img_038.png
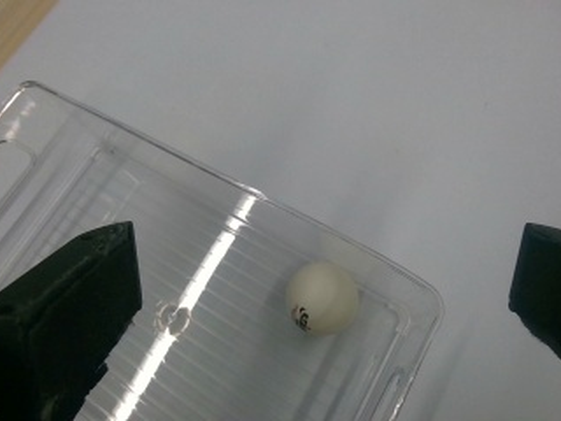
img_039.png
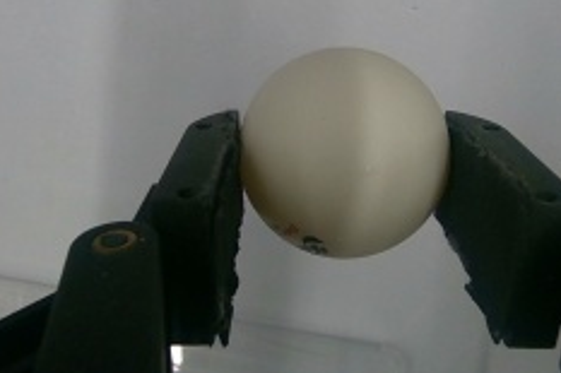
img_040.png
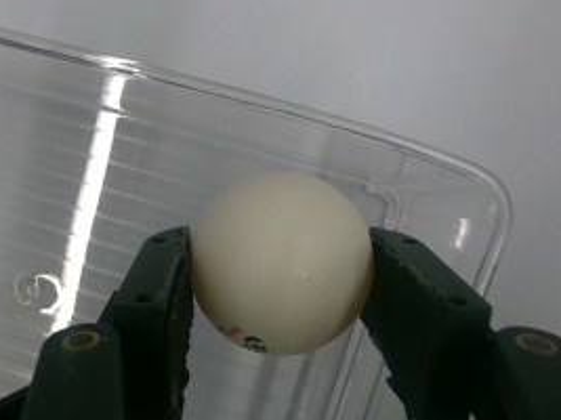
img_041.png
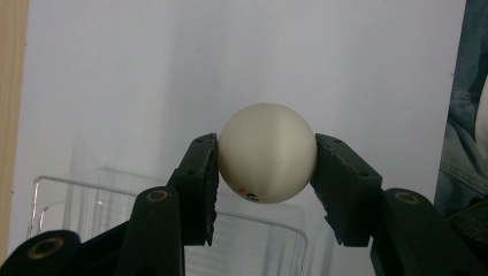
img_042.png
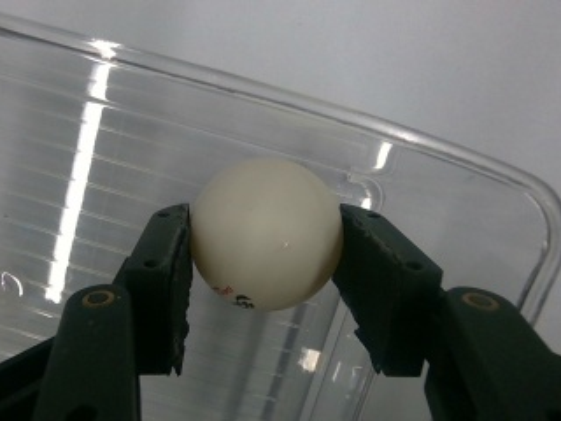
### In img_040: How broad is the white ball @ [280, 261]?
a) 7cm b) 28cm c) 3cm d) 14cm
c) 3cm

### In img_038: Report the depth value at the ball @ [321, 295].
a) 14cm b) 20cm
b) 20cm

